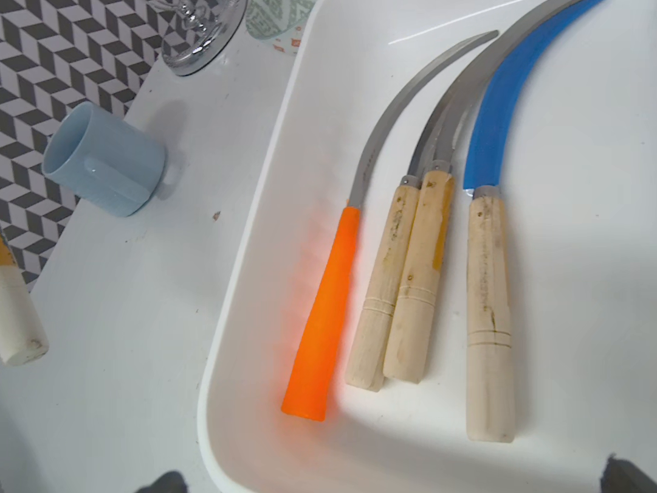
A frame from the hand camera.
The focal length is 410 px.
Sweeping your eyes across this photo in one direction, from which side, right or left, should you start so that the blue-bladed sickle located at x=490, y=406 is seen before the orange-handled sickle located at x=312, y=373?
right

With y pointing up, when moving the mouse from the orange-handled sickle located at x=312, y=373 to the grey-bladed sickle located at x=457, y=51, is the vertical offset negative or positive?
positive

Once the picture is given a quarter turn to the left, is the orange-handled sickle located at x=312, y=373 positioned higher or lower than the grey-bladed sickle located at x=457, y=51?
lower

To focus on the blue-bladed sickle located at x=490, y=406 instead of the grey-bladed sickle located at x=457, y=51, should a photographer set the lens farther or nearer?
nearer

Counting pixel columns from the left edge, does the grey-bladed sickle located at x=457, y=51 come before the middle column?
no

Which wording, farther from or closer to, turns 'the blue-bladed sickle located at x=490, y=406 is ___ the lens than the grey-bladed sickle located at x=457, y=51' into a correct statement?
closer to

